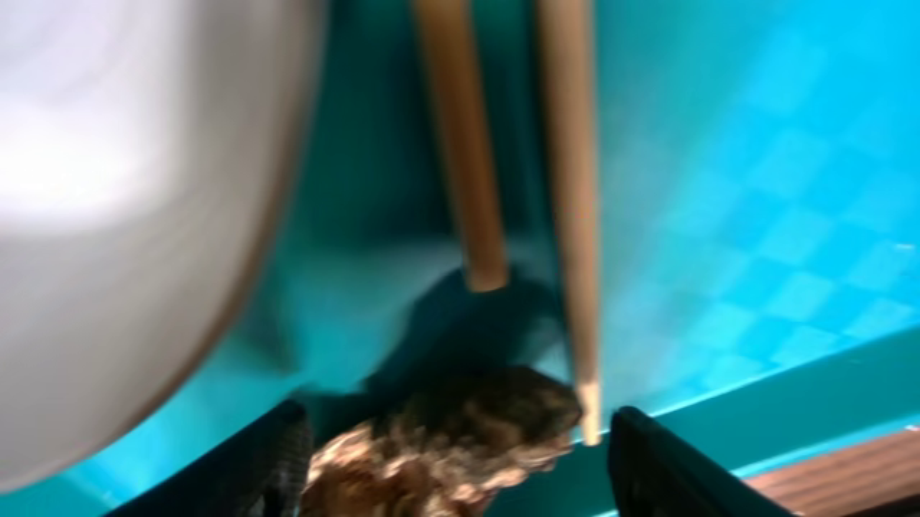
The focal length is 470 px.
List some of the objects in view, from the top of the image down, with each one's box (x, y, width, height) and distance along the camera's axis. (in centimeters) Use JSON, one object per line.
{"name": "wooden chopstick", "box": [536, 0, 65, 445], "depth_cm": 6.8}
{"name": "wooden chopstick", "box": [414, 0, 95, 292], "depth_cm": 6.7}
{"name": "brown crumpled object", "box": [300, 368, 281, 149], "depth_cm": 8.5}

